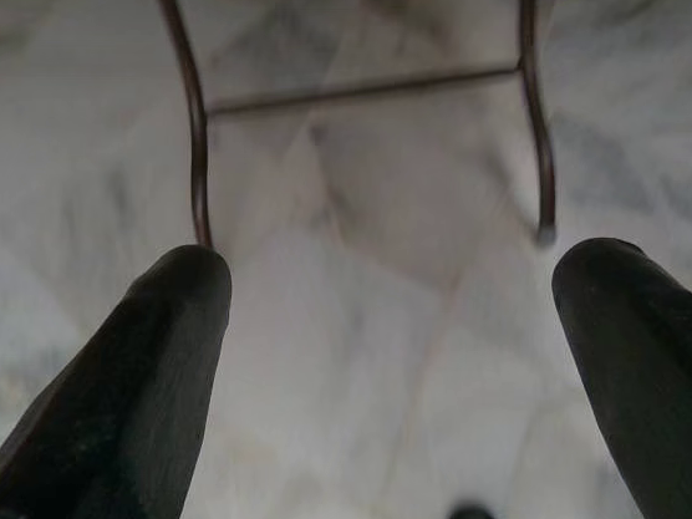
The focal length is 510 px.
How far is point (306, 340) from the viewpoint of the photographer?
2.203 ft

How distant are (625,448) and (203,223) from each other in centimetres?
70.0

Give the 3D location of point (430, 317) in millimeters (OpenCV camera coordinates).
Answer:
(111, 78, 667)

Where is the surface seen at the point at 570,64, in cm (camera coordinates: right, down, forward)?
(37.5, -32.7, 81.2)

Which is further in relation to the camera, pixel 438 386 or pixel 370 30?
pixel 370 30

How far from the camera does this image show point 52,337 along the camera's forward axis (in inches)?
28.93

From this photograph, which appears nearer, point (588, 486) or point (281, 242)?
point (588, 486)

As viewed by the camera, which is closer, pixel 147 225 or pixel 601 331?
pixel 601 331

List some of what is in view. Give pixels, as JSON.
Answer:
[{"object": "floor", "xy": [367, 196]}]

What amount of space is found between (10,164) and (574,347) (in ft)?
3.201

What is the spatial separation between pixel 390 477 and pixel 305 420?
0.126m

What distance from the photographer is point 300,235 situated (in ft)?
2.369

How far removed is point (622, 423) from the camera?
0.254 feet

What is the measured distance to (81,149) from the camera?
0.828 meters

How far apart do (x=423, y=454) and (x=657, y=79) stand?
71.2 centimetres

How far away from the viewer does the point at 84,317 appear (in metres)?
0.738

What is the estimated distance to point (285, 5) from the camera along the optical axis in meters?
0.867

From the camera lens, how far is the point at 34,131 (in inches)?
33.33
